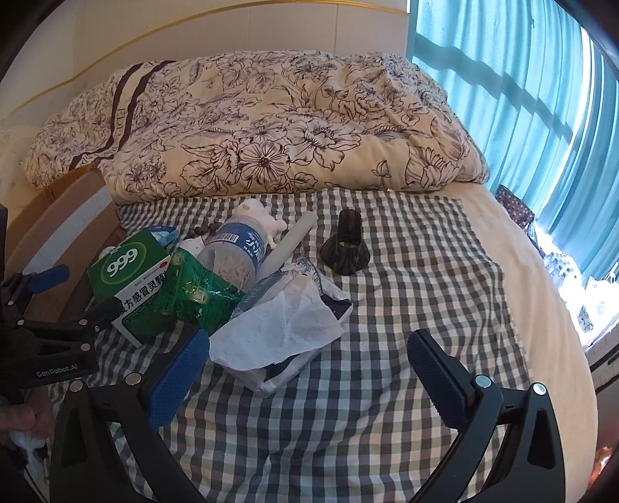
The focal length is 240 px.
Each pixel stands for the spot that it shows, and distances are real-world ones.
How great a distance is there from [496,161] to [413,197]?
1.40 meters

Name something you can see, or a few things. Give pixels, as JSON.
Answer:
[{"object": "curtain", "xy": [514, 104]}]

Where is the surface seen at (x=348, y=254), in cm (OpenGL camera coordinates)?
(4.3, 0.6, -25.8)

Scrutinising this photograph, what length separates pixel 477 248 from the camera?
293 millimetres

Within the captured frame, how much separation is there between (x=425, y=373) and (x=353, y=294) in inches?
6.83

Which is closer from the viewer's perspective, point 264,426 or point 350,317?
point 264,426

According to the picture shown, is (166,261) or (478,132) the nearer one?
(166,261)

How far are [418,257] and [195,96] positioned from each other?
71.4cm

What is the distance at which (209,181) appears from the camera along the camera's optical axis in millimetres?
381

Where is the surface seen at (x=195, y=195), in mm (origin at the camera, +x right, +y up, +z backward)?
(-210, 120, -398)

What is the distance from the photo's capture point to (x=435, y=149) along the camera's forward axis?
33.9 cm

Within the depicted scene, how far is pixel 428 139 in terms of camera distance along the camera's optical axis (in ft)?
1.12

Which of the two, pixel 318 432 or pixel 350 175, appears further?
pixel 350 175

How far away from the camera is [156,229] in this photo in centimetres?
30.2

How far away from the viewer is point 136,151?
0.42m

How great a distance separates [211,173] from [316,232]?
8.68 inches

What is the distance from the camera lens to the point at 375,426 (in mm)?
159

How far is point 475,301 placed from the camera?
22.8 centimetres
